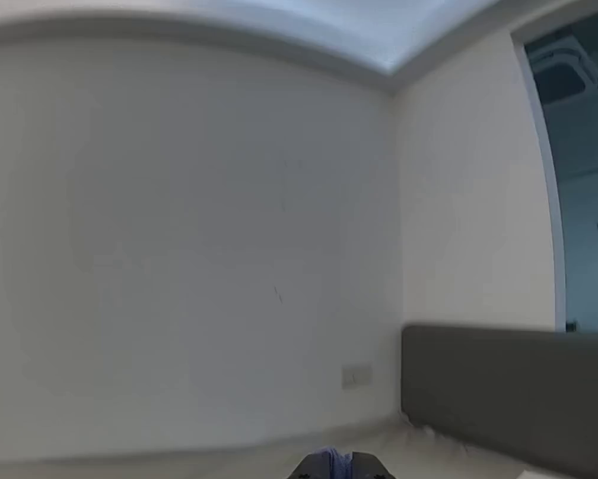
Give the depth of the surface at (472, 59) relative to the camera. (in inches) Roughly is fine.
About 54 inches.
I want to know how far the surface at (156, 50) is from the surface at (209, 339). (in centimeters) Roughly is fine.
About 135 centimeters, straight-line.
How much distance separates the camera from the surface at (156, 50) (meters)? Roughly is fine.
Around 1.40 meters.
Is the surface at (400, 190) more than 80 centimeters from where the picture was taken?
Yep
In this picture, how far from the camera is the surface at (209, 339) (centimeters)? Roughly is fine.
Somewhere near 126 centimeters.
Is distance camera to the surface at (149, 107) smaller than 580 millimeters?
Nope
